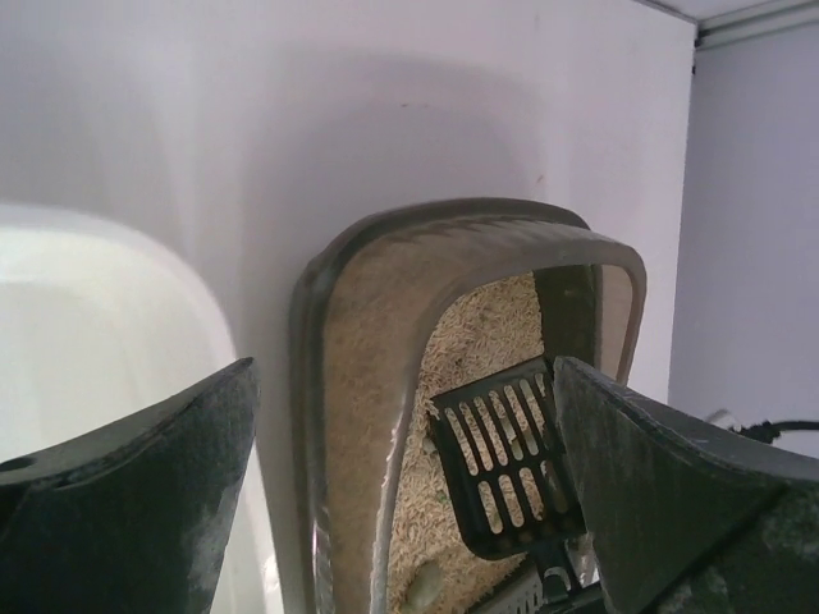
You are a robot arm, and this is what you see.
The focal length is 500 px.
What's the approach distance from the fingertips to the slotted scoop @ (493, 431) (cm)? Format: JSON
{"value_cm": 7}
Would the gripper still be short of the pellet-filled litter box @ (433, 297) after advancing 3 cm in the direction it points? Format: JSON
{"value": true}
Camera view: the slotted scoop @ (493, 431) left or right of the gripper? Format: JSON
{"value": "right"}
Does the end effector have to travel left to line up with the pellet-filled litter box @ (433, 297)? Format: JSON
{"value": false}
